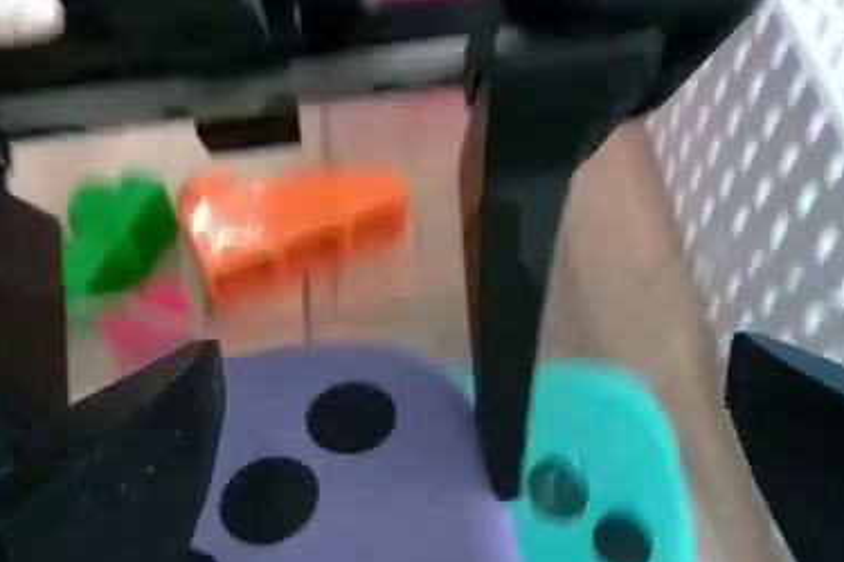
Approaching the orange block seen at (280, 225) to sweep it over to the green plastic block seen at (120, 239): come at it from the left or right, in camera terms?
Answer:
right
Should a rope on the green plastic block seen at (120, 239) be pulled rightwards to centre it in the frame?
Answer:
yes
